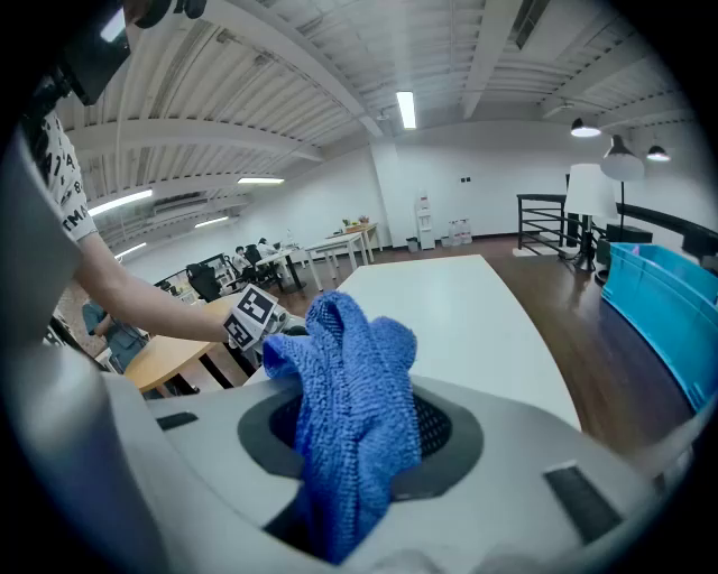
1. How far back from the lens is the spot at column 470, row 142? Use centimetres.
Approximately 257.6 centimetres.
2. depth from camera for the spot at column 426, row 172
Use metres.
It's about 3.214 metres away.
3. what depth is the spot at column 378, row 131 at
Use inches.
111.3 inches or so.
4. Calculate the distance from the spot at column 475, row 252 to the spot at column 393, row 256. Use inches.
I'd say 68.1 inches.
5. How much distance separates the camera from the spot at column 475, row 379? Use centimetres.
Somewhere near 21.9 centimetres.
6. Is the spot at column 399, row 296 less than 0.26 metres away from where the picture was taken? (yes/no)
no
